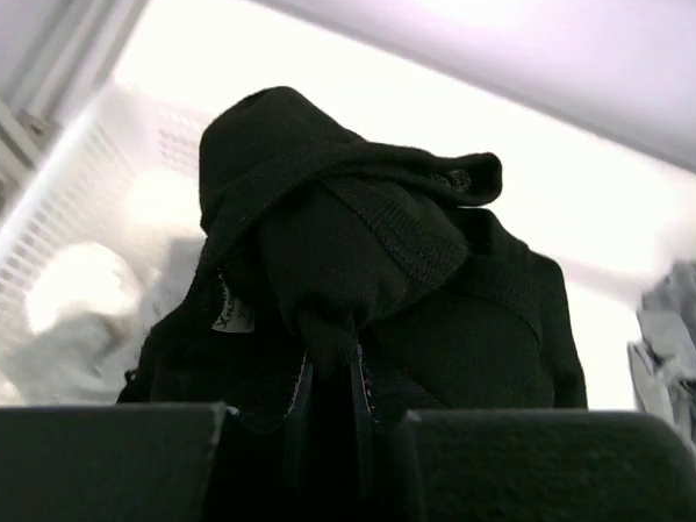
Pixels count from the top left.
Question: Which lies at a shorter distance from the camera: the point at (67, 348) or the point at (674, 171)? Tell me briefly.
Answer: The point at (67, 348), I think.

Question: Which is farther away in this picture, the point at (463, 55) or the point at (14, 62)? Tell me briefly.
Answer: The point at (463, 55) is deeper.

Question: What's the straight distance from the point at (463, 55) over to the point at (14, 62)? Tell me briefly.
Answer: It comes to 21.1 in.

